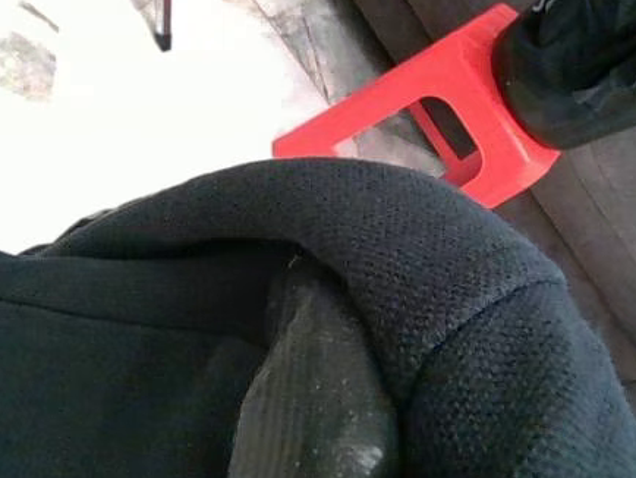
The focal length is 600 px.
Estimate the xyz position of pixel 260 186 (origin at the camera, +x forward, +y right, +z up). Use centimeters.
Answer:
(8.9, -0.8, 0.8)

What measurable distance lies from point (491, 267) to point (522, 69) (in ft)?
2.668

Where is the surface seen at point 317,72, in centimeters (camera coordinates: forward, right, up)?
(124.6, 0.0, 34.9)

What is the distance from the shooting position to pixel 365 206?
0.073 meters

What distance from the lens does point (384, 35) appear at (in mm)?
1245

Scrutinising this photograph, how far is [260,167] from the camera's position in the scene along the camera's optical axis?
93 millimetres

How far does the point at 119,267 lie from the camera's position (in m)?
0.117

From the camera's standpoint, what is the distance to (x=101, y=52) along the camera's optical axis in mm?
958

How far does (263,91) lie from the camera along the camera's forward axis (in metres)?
1.142

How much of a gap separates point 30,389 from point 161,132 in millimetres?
903

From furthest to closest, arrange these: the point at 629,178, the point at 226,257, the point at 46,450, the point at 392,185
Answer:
the point at 629,178 > the point at 46,450 > the point at 226,257 > the point at 392,185

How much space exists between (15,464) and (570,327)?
0.120 metres

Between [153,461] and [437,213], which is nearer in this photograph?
[437,213]

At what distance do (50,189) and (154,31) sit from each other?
0.350 meters

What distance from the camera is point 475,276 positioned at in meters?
0.061

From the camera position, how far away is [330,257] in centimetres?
7.0

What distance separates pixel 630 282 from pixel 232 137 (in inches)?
33.14

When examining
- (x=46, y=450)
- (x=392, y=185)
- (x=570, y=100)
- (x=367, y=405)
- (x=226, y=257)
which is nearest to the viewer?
(x=367, y=405)

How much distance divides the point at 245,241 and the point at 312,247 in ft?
0.079

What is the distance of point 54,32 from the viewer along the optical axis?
3.015 ft

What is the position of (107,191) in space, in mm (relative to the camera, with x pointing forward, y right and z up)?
(905, -315, 72)

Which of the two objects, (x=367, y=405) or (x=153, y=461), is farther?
(x=153, y=461)

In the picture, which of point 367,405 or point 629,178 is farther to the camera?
point 629,178
